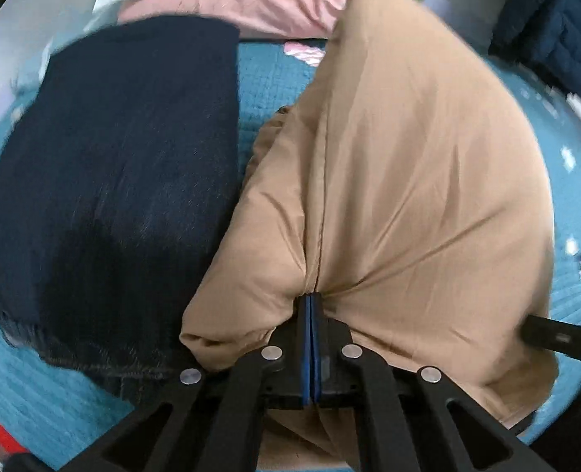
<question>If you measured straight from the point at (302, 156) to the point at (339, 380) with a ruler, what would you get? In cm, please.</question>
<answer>approx. 9.3 cm</answer>
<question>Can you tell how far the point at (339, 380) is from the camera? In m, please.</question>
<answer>approx. 0.063 m</answer>
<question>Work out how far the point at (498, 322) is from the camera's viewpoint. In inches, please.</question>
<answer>approx. 3.9 in</answer>
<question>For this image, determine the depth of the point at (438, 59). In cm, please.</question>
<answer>approx. 10.7 cm</answer>
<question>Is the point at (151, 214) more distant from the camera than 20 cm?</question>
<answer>no</answer>
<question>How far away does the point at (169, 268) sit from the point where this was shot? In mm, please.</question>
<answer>approx. 105 mm</answer>
